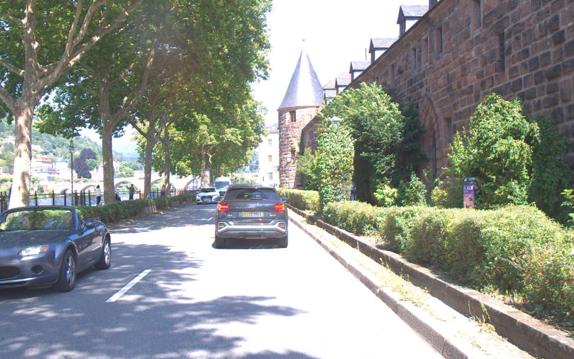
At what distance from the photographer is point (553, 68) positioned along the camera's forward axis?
1705 centimetres

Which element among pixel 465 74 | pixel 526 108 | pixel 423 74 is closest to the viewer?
pixel 526 108

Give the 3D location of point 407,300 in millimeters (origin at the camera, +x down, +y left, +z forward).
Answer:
(1386, -1439, 7136)

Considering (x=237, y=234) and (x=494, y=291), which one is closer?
(x=494, y=291)

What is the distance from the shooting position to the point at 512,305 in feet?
18.5

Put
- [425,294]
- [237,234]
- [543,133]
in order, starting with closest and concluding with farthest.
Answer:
[425,294]
[237,234]
[543,133]

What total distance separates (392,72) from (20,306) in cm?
3039

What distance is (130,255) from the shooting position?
42.6 feet

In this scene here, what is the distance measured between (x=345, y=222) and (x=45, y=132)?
36.7m

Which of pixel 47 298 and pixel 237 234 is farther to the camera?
pixel 237 234

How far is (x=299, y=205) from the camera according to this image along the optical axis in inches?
1250

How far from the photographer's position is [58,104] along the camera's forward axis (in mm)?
45619

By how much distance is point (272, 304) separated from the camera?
24.5 feet

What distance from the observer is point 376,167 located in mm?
29979

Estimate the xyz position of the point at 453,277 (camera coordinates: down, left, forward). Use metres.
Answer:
(1.15, -2.04, 7.33)

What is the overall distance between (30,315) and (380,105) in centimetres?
2518

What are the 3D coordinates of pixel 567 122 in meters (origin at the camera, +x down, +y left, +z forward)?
(-1.49, -7.77, 16.59)

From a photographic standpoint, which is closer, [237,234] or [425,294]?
[425,294]

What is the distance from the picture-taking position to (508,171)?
17135 millimetres

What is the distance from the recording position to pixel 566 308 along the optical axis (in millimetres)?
5068

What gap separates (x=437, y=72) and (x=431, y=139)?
3.94 meters

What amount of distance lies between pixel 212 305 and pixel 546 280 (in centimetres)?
394

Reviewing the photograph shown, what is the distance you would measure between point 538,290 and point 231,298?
3894 mm
